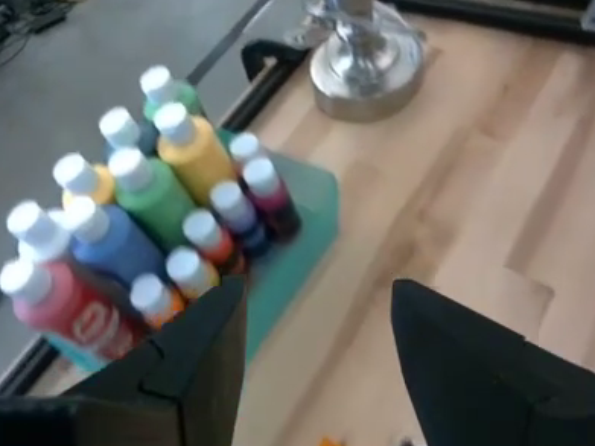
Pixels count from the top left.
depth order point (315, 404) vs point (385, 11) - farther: point (385, 11)
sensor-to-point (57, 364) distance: 19.4 inches
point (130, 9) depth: 97.3 inches
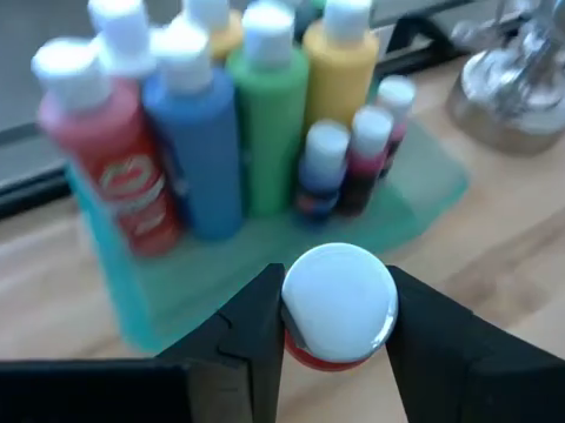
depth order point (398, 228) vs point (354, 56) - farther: point (398, 228)
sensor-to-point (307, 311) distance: 3.5 inches
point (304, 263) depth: 3.7 inches
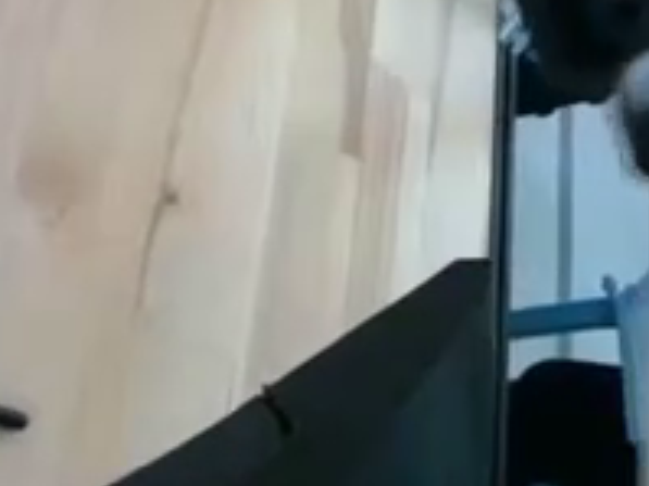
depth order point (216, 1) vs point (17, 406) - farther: point (216, 1)
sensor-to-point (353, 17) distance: 17.3 inches
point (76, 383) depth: 12.4 inches
